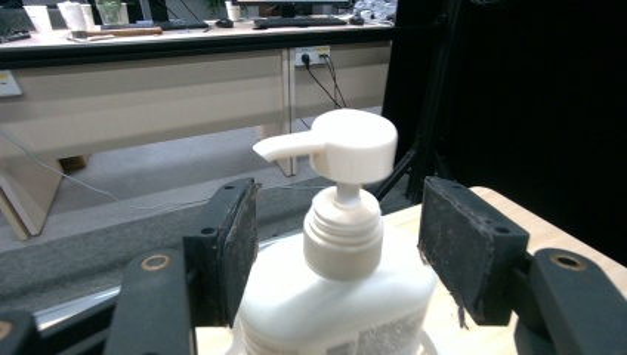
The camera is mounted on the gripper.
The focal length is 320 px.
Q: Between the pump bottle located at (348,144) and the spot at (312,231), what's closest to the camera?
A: pump bottle located at (348,144)
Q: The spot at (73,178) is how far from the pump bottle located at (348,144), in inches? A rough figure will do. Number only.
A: 83
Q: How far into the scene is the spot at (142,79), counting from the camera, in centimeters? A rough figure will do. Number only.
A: 127
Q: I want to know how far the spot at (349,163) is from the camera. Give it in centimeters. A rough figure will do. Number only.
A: 11
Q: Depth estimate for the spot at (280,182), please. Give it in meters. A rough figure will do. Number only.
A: 1.74
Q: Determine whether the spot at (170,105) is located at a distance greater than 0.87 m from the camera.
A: yes
